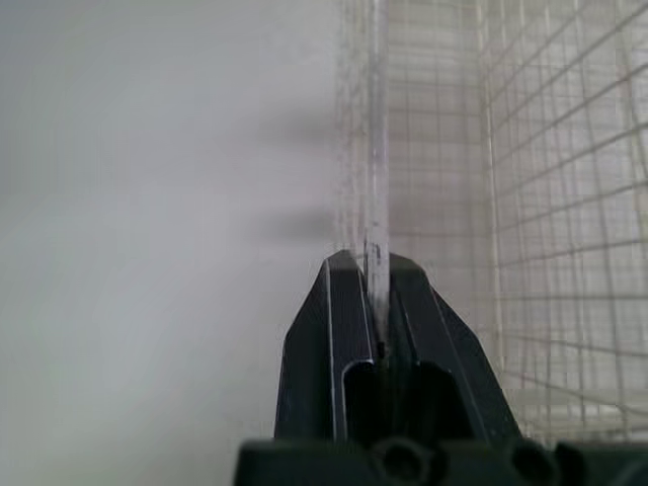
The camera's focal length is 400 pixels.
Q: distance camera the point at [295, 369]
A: It's roughly 6.2 cm from the lens.
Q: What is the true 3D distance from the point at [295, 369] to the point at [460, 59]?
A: 20.3 cm or so.
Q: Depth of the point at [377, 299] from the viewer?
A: Looks like 7.2 cm.
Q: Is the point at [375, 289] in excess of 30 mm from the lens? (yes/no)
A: yes
